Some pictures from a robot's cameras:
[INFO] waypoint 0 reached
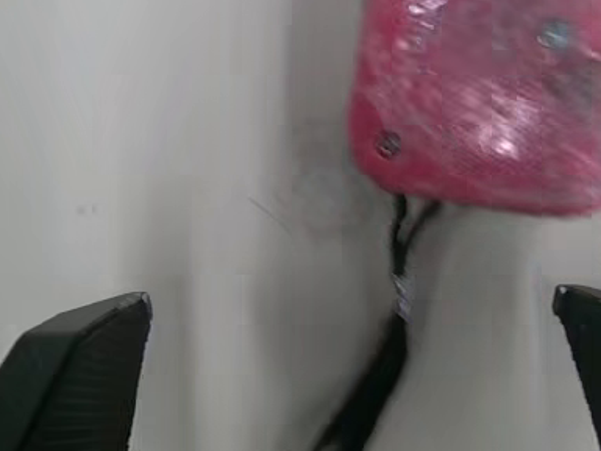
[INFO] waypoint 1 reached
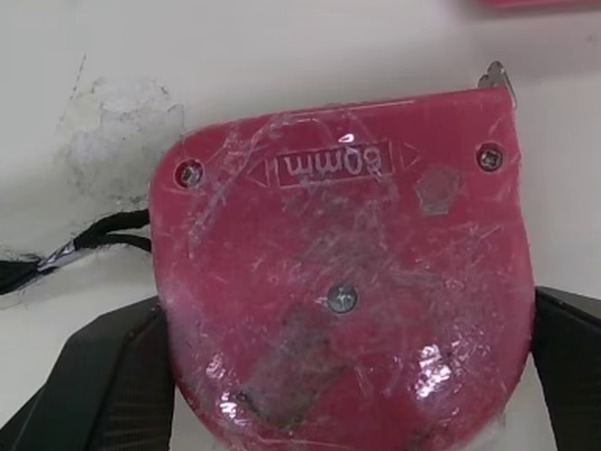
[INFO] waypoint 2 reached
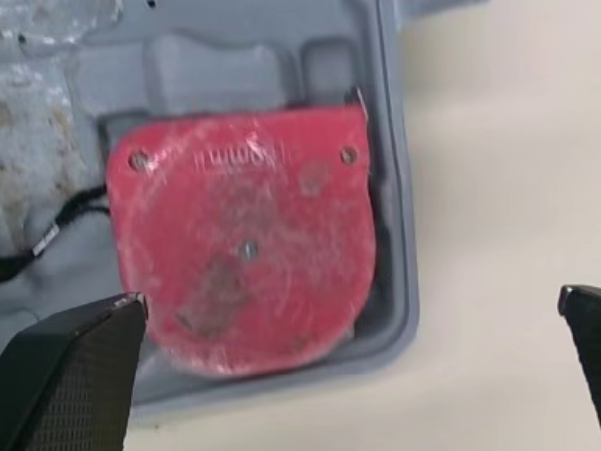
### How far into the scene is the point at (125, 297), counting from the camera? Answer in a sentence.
The range from the camera to the point at (125, 297) is 9.5 cm.

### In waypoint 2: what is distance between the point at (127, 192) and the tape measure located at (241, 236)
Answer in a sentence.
Between the point at (127, 192) and the tape measure located at (241, 236), the distance is 2.7 cm.

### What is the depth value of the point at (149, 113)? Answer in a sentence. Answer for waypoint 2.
Measured from the camera, the point at (149, 113) is 14.7 cm away.

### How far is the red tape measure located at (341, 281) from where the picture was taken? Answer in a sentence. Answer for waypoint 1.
The distance from the camera to the red tape measure located at (341, 281) is 8.9 cm.

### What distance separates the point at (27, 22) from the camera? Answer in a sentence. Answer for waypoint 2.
Measured from the camera, the point at (27, 22) is 14.5 cm away.

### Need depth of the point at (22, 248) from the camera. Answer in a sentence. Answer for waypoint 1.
The distance between the lens and the point at (22, 248) is 10.7 cm.

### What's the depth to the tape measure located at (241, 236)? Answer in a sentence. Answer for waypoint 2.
From where the picture was taken, the tape measure located at (241, 236) is about 14.3 cm away.

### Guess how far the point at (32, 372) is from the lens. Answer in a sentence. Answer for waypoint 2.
From where the picture was taken, the point at (32, 372) is about 6.8 cm away.

